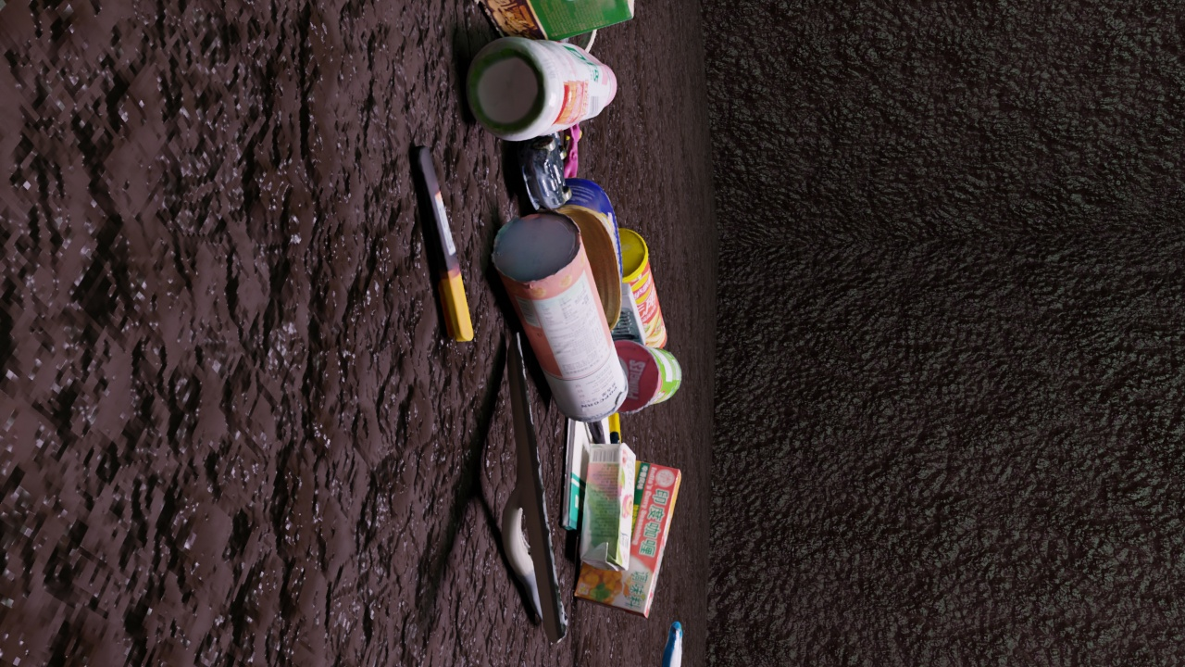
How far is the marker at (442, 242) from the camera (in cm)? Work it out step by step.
Edges: (421, 146), (462, 341)
True size across the line of sight: about 12.1 cm
Apparent size = sqrt((462 - 421)^2 + (341 - 146)^2) = 199 px
Focal length: about 850 px
Distance from the camera = focal length * true size / apparent size = 850 * 12.1 / 199 = 51.7 cm
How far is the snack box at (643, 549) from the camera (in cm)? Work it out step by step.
Edges: (649, 464), (610, 606)
True size across the line of sight: about 15.6 cm
Apparent size = sqrt((649 - 610)^2 + (606 - 464)^2) = 147 px
Distance from the camera = focal length * true size / apparent size = 850 * 15.6 / 147 = 90.2 cm
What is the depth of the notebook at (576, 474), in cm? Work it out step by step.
Edges: (581, 421), (575, 530)
True size across the line of sight: about 12.0 cm
Apparent size = sqrt((581 - 575)^2 + (530 - 421)^2) = 109 px
Distance from the camera = focal length * true size / apparent size = 850 * 12.0 / 109 = 93.6 cm
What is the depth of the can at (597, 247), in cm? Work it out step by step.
Edges: (565, 179), (620, 300)
True size across the line of sight: about 11.9 cm
Apparent size = sqrt((620 - 565)^2 + (300 - 179)^2) = 133 px
Distance from the camera = focal length * true size / apparent size = 850 * 11.9 / 133 = 76.1 cm
